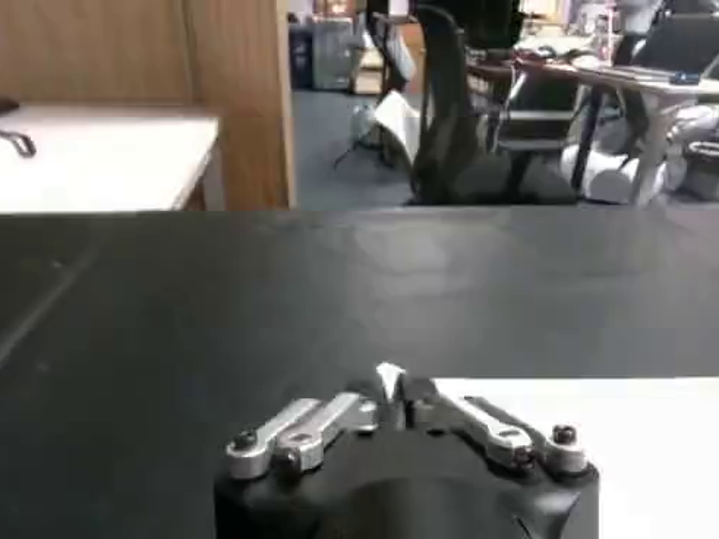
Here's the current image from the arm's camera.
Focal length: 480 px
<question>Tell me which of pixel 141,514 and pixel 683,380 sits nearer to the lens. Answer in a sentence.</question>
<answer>Looking at pixel 141,514 and pixel 683,380, what sits nearer the lens is pixel 141,514.</answer>
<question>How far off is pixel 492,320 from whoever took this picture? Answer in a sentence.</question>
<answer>The image puts pixel 492,320 at a depth of 33.7 cm.</answer>
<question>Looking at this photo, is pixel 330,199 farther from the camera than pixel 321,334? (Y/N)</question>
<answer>Y.</answer>
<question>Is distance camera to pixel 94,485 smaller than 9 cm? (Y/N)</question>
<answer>N.</answer>
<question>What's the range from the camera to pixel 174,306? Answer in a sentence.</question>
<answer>The scene depth at pixel 174,306 is 34.8 cm.</answer>
